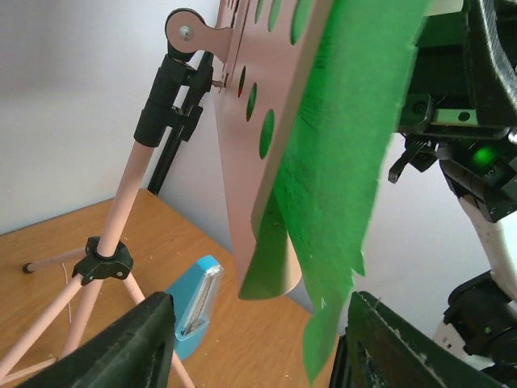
Input: Suppose the picture is rotated 180 degrees. Which side of the gripper would the leg located at (31, 335) then be on, right or left?
Output: Right
Input: With the gripper at the image centre, which of its sides is more likely to bump the leg located at (31, 335), left or right?
Output: Left
Input: Sliding the stand located at (108, 259) straight sideways out of the frame, which way is the shorter trip, left or right?
Output: Left
Input: Moving at the same steady speed straight from the camera, which could the gripper reach first, the leg located at (31, 335) or the blue metronome located at (195, 291)?
Output: The leg
